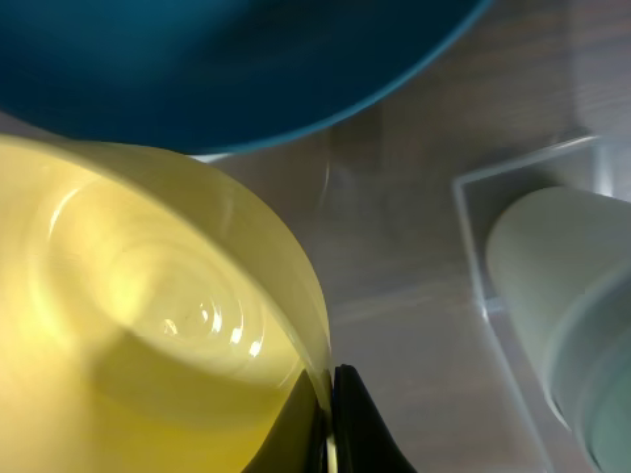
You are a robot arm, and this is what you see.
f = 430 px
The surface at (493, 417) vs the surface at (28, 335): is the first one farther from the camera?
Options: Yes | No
Yes
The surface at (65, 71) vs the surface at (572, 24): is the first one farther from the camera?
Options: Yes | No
No
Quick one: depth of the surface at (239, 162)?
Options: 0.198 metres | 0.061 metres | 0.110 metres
0.198 metres
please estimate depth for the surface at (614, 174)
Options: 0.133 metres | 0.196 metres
0.196 metres
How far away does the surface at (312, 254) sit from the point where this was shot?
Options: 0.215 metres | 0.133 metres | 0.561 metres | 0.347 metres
0.215 metres
